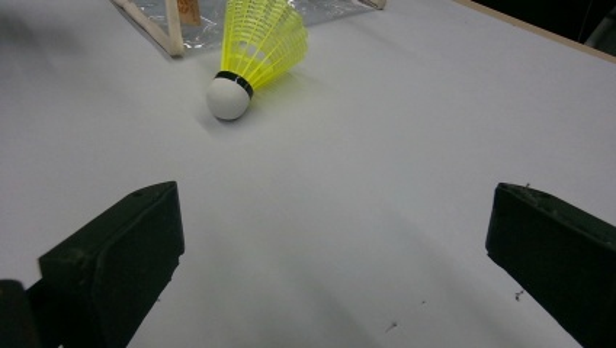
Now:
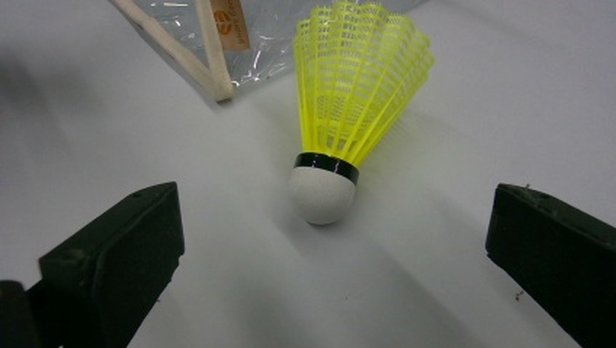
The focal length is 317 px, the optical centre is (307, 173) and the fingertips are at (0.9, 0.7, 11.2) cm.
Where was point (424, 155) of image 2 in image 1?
[305, 97]
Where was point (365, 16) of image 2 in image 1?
out of view
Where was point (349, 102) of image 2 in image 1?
[248, 44]
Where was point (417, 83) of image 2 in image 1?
[296, 45]
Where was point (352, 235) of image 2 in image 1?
[246, 130]
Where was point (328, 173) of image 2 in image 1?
[232, 82]
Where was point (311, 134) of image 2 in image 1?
[226, 63]
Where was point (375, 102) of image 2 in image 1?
[264, 47]
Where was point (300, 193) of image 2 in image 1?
[213, 93]
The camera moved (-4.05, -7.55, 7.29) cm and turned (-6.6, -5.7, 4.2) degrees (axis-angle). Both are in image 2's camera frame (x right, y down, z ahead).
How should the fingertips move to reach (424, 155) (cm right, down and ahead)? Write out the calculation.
In image 1: (305, 97)
Lens distortion: small
With the camera's turn undone = (305, 97) rotated by (6.6, 5.7, -4.2) degrees = (330, 56)
Shift in y = 56 - 155 = -99 px
Pixels from centre = 56 - 173 = -117 px
Depth = (focal length * move down - pixels from centre * move ahead) / shift = (317 * (-7.55) - (-117) * 7.29) / (-99) = (-2393.35 - (-852.93)) / (-99) = -1540.42 / (-99) = 15.6 cm
Right of the camera = (x - centre x) * depth / focal length = (424 - 307) * 15.6 / 317 = 5.8 cm
Down from the camera = (y - centre y) * depth / focal length = (155 - 173) * 15.6 / 317 = -0.9 cm
Offset = (right, down, depth) - fingertips = (5.8, -0.9, 15.6) - (0.9, 0.7, 11.2) = (4.9, -1.6, 4.4) cm
Is that point where the fingertips would close? no
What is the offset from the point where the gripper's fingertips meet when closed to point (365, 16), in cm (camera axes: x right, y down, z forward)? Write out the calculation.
In image 1: out of view, so can't triangulate
Estimated depth ~ 11.8 cm
Right of the camera = (x - centre x) * depth / focal length = (365 - 307) * 11.8 / 317 = 2.2 cm
Down from the camera = (y - centre y) * depth / focal length = (16 - 173) * 11.8 / 317 = -5.8 cm
Offset = (right, down, depth) - fingertips = (2.2, -5.8, 11.8) - (0.9, 0.7, 11.2) = (1.3, -6.5, 0.6) cm
Is that point where the fingertips would close? no
